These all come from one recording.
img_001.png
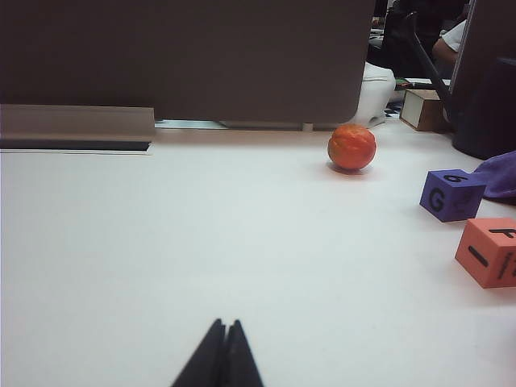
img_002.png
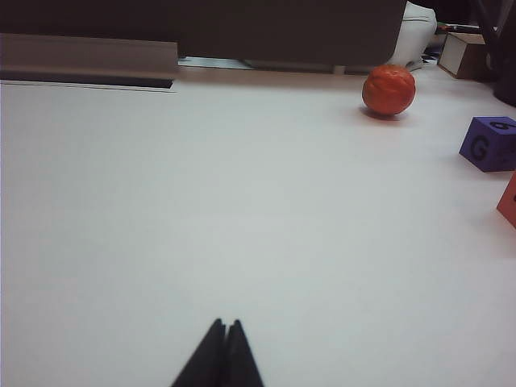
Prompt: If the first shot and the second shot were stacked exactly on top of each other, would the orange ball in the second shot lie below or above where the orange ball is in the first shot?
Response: Above.

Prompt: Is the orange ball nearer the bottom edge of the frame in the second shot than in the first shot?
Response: No.

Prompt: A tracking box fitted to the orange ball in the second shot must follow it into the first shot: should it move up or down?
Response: Down.

